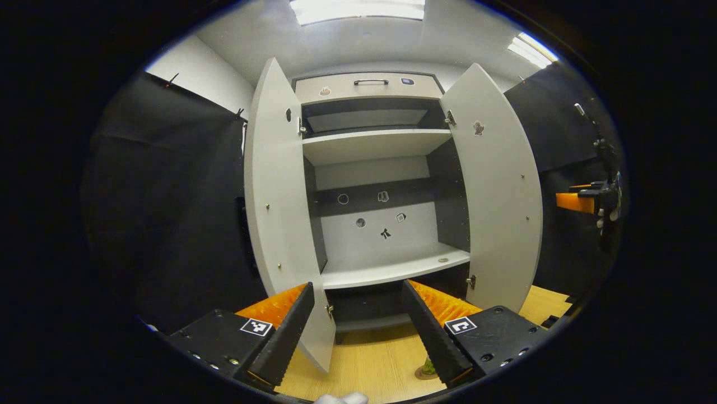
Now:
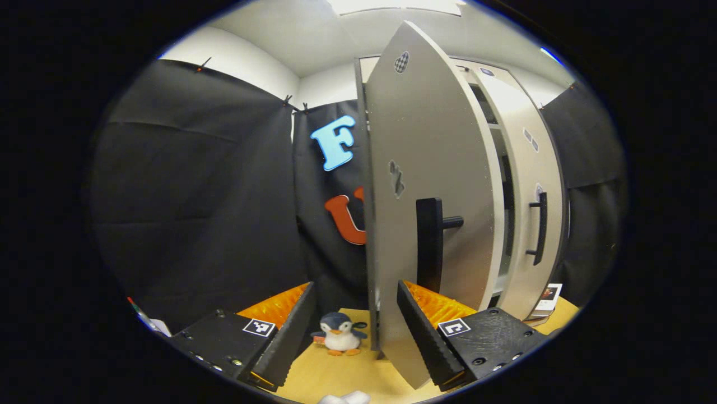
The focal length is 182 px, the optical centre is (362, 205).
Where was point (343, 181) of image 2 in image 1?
hidden
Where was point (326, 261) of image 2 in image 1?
hidden
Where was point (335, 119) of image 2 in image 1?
hidden
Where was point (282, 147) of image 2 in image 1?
[233, 159]
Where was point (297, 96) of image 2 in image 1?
[249, 108]
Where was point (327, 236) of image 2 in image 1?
hidden
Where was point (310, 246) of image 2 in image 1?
hidden
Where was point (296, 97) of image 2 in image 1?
[247, 109]
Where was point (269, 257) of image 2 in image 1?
[227, 259]
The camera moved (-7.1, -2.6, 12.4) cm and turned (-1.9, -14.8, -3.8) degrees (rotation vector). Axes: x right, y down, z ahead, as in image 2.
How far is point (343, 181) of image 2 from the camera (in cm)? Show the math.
Same point in image 1: hidden, so can't triangulate
Estimated depth ≈ 99.2 cm
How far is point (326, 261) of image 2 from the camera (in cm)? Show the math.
Same point in image 1: hidden, so can't triangulate
Estimated depth ≈ 102.8 cm
